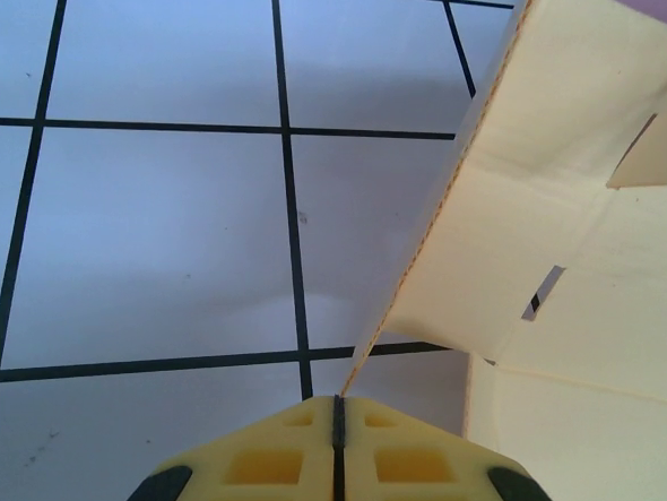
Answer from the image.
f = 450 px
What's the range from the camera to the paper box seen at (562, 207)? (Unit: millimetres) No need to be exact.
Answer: 119
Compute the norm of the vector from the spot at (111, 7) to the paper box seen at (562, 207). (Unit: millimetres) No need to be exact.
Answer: 217
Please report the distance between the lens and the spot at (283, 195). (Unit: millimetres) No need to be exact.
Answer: 187
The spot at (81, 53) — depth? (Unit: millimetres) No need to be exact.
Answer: 197
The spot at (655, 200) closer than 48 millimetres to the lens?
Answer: Nope.
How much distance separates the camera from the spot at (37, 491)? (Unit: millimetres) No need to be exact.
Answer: 129
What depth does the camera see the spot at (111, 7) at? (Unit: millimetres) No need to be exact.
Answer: 211
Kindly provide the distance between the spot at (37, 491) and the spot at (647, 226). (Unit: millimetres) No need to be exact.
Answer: 191
